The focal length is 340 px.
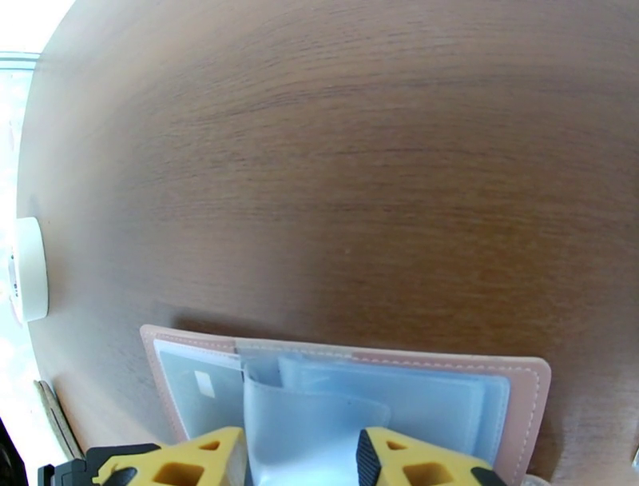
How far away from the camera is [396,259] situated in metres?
0.089

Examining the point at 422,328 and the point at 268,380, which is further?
the point at 268,380

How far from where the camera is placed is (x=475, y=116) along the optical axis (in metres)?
0.072

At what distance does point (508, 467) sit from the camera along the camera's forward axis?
0.076 metres

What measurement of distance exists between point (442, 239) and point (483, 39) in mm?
58

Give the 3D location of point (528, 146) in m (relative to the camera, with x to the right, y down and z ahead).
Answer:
(0.053, -0.029, 0.066)

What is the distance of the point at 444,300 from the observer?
8.3cm

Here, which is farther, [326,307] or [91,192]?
[91,192]

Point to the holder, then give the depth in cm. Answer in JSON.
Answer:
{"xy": [519, 399], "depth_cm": 7.4}

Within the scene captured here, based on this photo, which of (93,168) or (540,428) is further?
(93,168)

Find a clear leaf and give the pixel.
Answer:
(311, 416)

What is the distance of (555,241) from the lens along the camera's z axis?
0.066 m

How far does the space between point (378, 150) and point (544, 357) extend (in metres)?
0.072

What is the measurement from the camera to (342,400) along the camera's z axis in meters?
0.098

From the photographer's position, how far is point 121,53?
147mm

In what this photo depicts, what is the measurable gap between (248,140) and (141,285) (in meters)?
0.094

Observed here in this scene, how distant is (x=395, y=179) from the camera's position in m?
0.085

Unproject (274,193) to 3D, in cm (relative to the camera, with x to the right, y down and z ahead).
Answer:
(-1.3, -2.3, 10.5)
